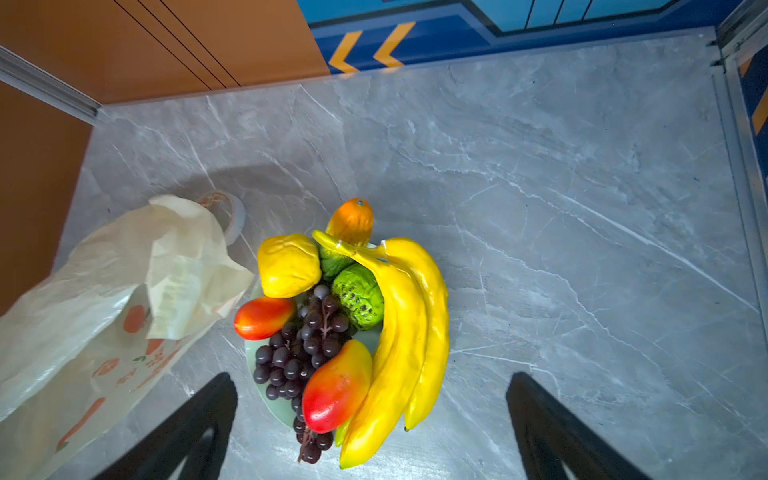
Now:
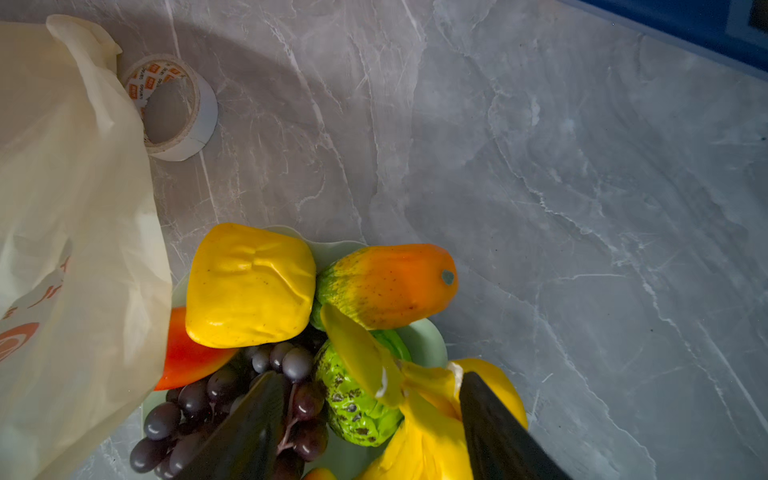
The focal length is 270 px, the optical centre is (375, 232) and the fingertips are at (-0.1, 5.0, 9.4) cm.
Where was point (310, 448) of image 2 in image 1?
[340, 324]
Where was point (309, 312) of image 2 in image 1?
[318, 263]
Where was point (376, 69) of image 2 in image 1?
[321, 146]
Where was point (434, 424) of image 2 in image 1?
[374, 260]
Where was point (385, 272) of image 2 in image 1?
[335, 215]
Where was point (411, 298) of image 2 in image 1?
[349, 218]
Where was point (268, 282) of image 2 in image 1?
[293, 250]
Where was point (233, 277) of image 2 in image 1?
[276, 252]
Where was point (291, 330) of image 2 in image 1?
[312, 274]
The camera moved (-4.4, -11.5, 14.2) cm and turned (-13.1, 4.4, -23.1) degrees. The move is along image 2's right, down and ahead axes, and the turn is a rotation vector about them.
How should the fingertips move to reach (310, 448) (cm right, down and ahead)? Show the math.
In image 1: (340, 324)
Lens distortion: small
With the camera's turn undone = (340, 324) rotated by (13.1, -4.4, 23.1) degrees = (301, 237)
Disparity in y = 237 - 448 = -211 px
Pixels from centre = 237 - 232 = 5 px
Depth = (focal length * move down - pixels from centre * move ahead) / disparity = (270 * (-11.5) - 5 * 14.2) / (-211) = (-3105 - 71) / (-211) = -3176 / (-211) = 15.1 cm
Right of the camera: about -3.6 cm
Down from the camera: about 11.3 cm
From the fingertips = (right, down, depth) - fingertips = (-3.6, 11.3, 15.1) - (-0.1, 5.0, 9.4) = (-3.5, 6.3, 5.7) cm
Between the fingers? no
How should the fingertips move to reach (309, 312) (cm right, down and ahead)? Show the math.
In image 1: (318, 263)
Lens distortion: small
With the camera's turn undone = (318, 263) rotated by (13.1, -4.4, 23.1) degrees = (300, 173)
Disparity in y = 173 - 312 = -139 px
Pixels from centre = 173 - 232 = -59 px
Depth = (focal length * move down - pixels from centre * move ahead) / disparity = (270 * (-11.5) - (-59) * 14.2) / (-139) = (-3105 - (-837.8)) / (-139) = -2267.2 / (-139) = 16.3 cm
Right of the camera: about -4.0 cm
Down from the camera: about 4.5 cm
From the fingertips = (right, down, depth) - fingertips = (-4.0, 4.5, 16.3) - (-0.1, 5.0, 9.4) = (-3.9, -0.5, 6.9) cm
Between the fingers? no
